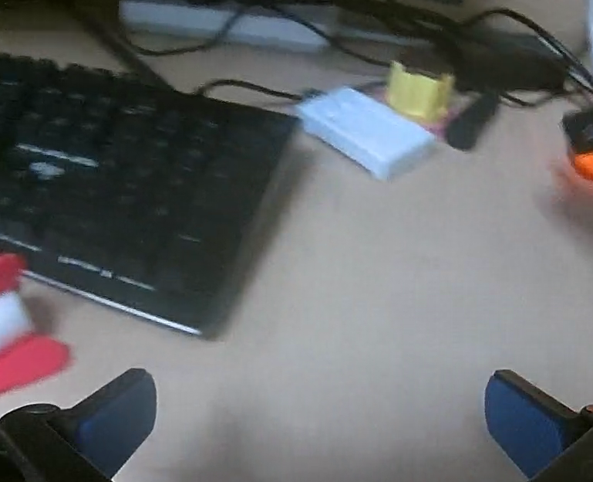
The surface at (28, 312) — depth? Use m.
Close to 0.249 m.
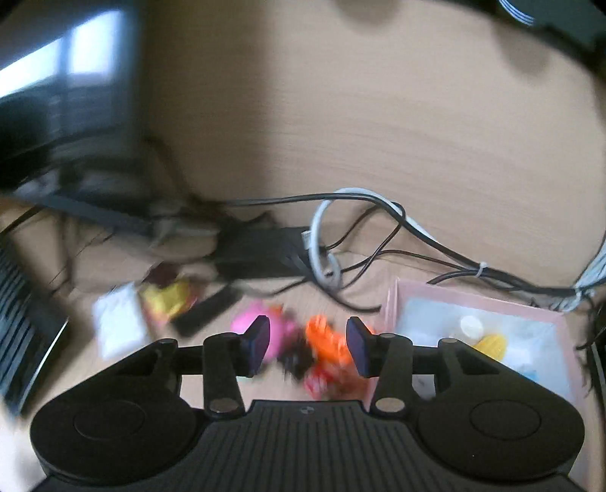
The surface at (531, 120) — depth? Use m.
Close to 0.179 m.
